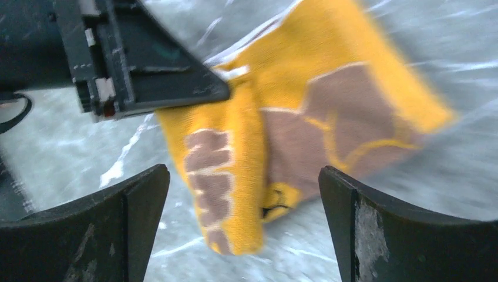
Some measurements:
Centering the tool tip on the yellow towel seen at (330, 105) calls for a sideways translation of 5.8 centimetres to the right.
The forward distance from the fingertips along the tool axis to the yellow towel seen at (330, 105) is 4.9 centimetres.
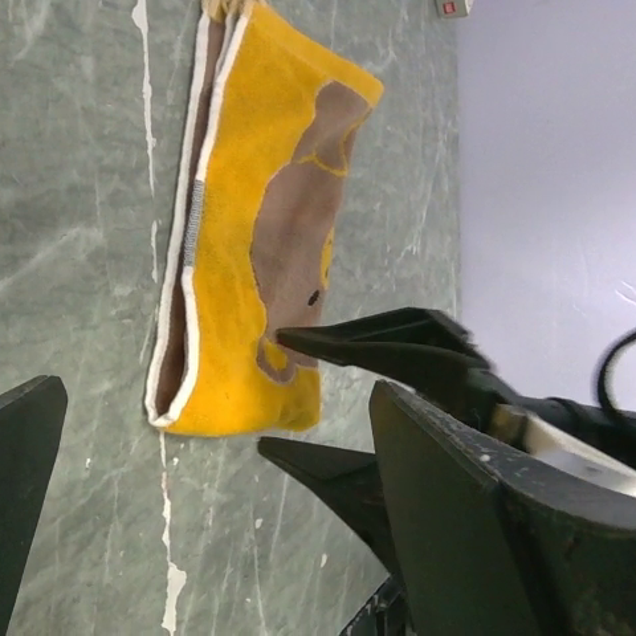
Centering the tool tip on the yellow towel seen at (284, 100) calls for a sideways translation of 3.1 centimetres to the right.
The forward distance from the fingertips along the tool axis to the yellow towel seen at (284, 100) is 23.1 centimetres.
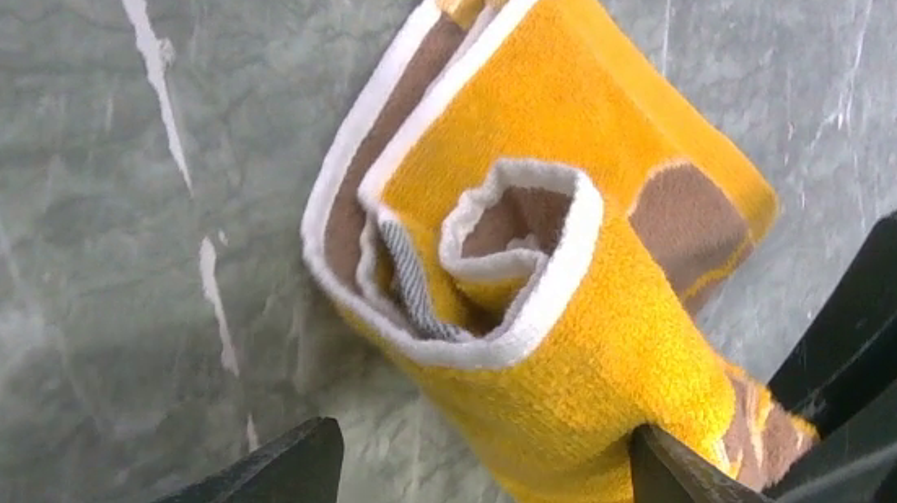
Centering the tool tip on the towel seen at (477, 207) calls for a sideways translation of 0.3 centimetres to the left.
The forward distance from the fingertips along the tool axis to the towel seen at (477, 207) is 5.5 centimetres.
